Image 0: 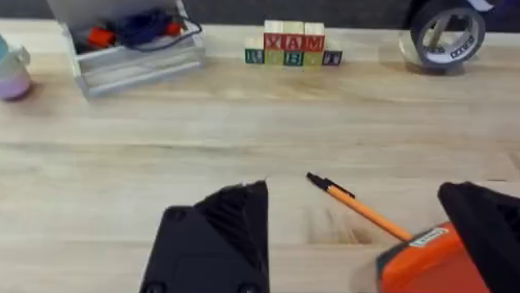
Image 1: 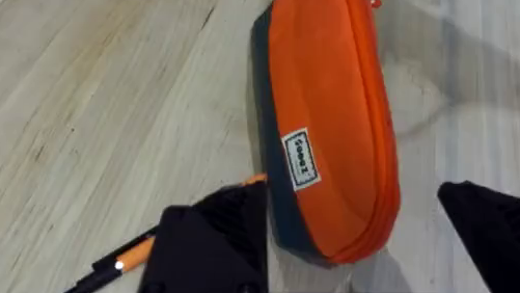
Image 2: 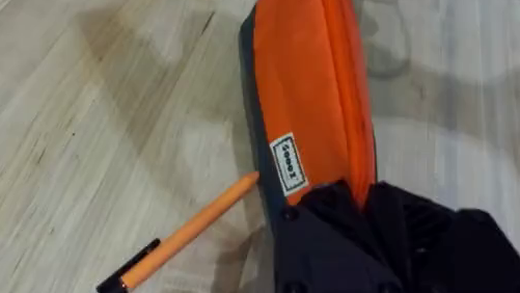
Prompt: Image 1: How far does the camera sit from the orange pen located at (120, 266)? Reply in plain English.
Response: 21.9 cm, roughly.

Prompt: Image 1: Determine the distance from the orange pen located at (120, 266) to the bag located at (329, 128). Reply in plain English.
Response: Roughly 14.5 cm in a straight line.

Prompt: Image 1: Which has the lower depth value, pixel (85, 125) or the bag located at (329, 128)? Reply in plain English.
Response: Should be the bag located at (329, 128).

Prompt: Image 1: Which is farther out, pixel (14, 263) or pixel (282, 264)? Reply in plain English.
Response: That's pixel (282, 264).

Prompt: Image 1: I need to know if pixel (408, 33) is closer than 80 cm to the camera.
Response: Yes.

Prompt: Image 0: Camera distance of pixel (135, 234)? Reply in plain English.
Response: Roughly 42.4 cm.

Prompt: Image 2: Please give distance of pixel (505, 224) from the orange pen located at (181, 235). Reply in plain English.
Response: Straight line: 27.2 cm.

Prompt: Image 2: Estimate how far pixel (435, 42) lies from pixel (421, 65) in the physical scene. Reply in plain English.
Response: Close to 4.7 cm.

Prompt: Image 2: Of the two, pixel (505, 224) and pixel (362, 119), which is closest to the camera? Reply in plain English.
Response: Pixel (362, 119), I think.

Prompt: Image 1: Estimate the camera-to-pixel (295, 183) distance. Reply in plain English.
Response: Maybe 23.3 cm.

